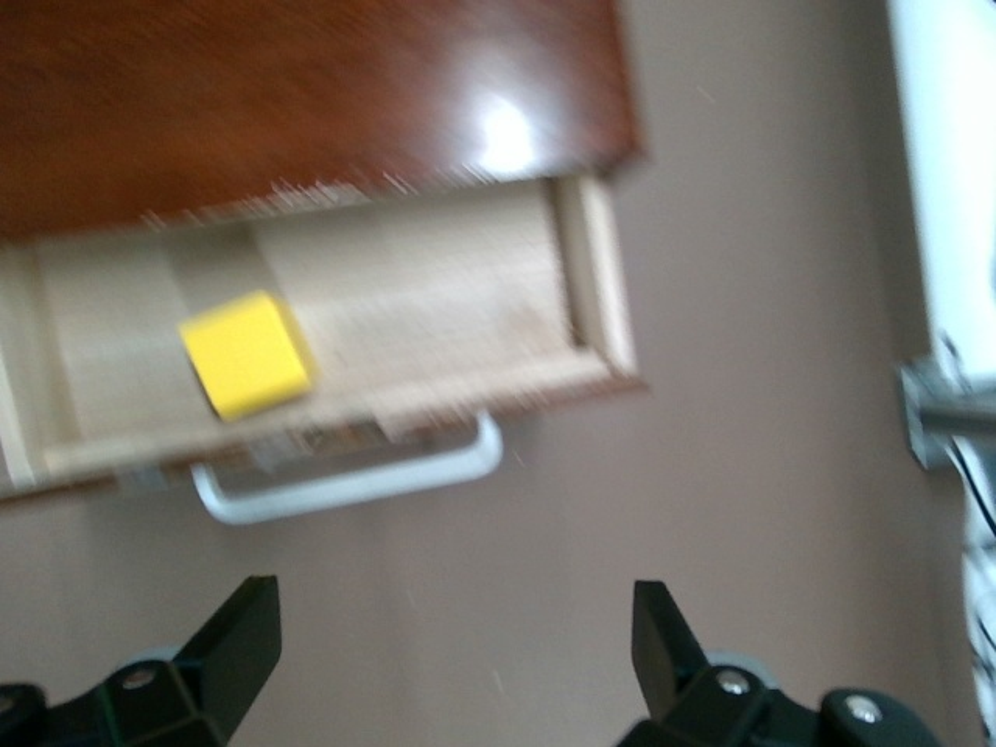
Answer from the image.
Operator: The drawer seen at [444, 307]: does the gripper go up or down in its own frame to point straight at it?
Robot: up
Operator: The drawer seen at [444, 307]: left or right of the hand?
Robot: left
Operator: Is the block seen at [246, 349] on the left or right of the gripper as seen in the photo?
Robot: left
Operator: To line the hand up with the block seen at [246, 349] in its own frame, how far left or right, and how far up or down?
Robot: 12.5 cm left and 5.5 cm up
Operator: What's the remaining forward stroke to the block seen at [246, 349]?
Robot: 16.8 cm
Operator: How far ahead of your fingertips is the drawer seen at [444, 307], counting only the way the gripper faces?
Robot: 21.9 cm
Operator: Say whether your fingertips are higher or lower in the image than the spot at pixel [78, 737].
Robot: higher
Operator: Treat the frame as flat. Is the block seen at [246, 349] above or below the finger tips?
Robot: above
